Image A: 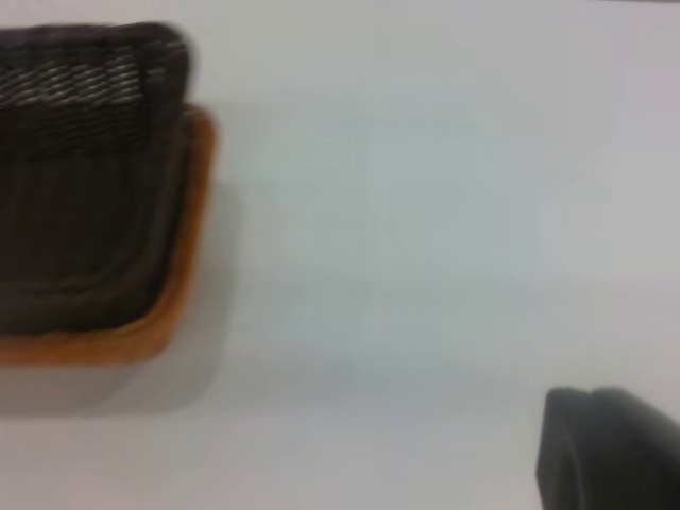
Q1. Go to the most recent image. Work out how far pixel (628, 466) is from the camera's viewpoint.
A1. 0.096 m

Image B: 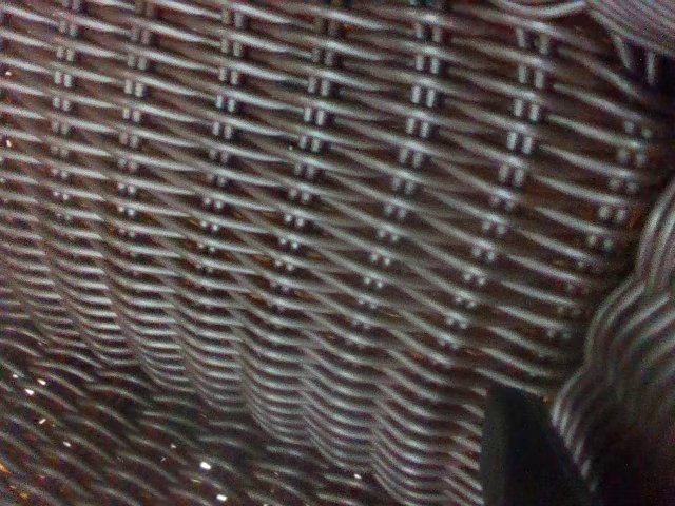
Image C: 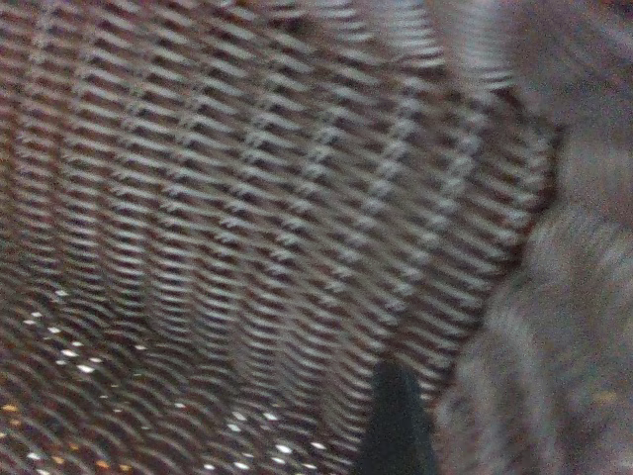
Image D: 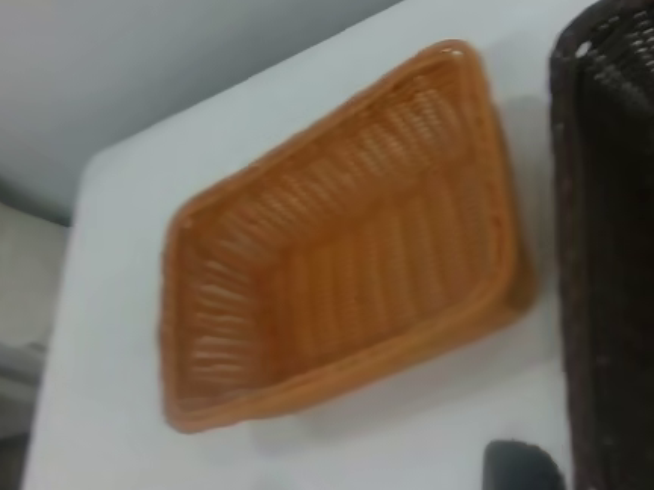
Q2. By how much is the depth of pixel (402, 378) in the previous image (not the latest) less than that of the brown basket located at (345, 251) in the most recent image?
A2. 0.597 m

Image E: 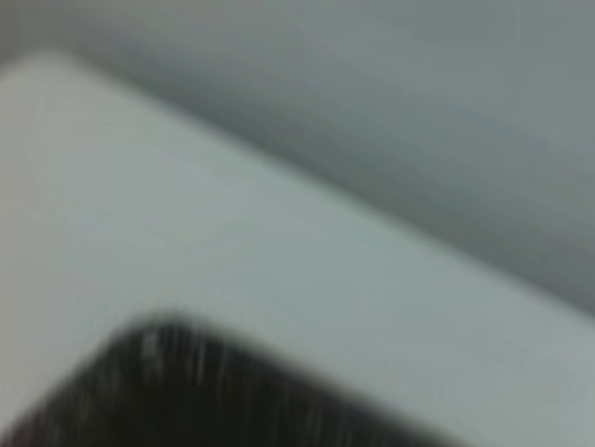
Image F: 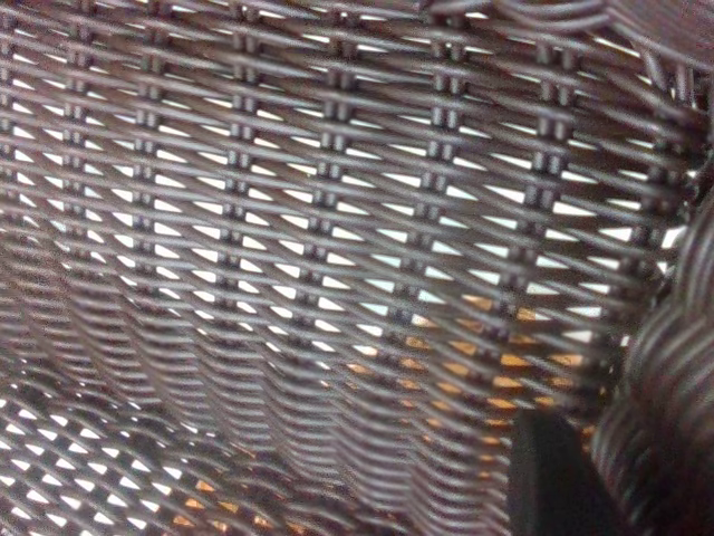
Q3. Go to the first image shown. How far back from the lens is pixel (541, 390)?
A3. 0.388 m

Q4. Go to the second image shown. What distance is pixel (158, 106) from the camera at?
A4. 0.175 m

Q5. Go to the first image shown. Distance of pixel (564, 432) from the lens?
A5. 0.113 m

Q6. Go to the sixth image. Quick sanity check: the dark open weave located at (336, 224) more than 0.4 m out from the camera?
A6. No

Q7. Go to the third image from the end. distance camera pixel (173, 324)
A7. 0.684 m

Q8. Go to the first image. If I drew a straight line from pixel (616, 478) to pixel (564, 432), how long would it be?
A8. 0.021 m

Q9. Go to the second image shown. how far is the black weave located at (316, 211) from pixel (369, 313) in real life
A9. 0.032 m

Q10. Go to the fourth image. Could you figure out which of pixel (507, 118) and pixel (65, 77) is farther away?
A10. Pixel (65, 77)

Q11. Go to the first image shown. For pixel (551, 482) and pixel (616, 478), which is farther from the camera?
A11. Pixel (551, 482)

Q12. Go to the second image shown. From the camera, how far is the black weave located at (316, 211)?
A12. 0.173 m

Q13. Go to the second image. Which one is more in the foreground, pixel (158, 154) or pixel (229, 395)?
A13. Pixel (158, 154)

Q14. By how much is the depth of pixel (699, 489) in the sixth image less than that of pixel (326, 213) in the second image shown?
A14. 0.056 m

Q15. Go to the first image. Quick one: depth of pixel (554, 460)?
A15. 0.119 m

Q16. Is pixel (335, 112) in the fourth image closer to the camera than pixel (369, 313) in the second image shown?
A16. No

